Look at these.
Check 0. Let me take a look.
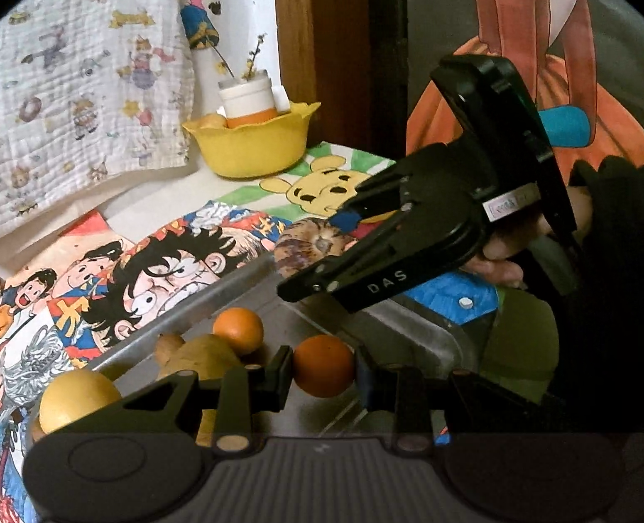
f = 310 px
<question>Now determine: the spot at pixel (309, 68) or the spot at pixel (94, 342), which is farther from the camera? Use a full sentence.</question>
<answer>Ranking the spot at pixel (309, 68) and the spot at pixel (94, 342) by depth, the farther comes out as the spot at pixel (309, 68).</answer>
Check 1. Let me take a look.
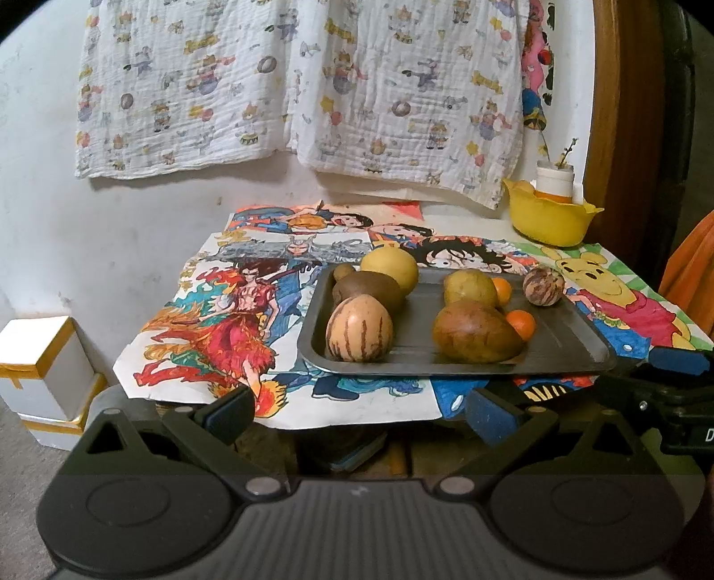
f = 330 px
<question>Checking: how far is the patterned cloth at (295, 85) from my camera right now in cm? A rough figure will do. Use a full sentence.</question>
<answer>In this image, the depth of the patterned cloth at (295, 85) is roughly 49 cm.</answer>
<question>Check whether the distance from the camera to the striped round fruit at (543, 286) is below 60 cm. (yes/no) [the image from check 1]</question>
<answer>yes</answer>
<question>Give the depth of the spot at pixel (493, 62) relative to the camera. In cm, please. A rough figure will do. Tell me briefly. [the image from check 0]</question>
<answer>The depth of the spot at pixel (493, 62) is 9 cm.</answer>
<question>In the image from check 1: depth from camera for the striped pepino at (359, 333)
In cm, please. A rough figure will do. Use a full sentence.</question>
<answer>The striped pepino at (359, 333) appears at a camera distance of 24 cm.</answer>
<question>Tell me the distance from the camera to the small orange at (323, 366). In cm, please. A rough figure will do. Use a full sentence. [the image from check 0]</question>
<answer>The small orange at (323, 366) is at a depth of 14 cm.</answer>
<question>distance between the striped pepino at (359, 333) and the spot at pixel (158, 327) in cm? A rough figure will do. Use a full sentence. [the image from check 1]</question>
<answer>The 3D distance between the striped pepino at (359, 333) and the spot at pixel (158, 327) comes to 19 cm.</answer>
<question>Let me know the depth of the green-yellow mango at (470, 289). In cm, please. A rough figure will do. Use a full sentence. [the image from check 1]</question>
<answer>The picture puts the green-yellow mango at (470, 289) at a depth of 29 cm.</answer>
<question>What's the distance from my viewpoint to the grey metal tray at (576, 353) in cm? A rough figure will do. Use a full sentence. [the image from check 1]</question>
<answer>The grey metal tray at (576, 353) sits 28 cm from the camera.</answer>
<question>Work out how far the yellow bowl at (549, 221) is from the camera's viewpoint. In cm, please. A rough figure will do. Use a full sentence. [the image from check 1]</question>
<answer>In camera coordinates, the yellow bowl at (549, 221) has a depth of 53 cm.</answer>
